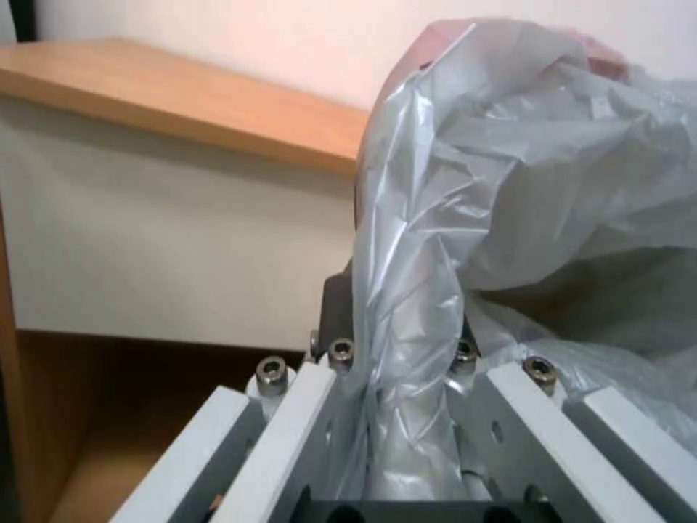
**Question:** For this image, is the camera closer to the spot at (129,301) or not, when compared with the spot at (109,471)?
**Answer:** yep

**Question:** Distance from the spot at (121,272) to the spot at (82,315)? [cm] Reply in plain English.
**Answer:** The spot at (82,315) and the spot at (121,272) sit about 4.3 cm from each other.

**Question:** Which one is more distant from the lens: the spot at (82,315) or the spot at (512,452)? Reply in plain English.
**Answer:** Given the spot at (82,315) and the spot at (512,452), the farther one from the lens is the spot at (82,315).

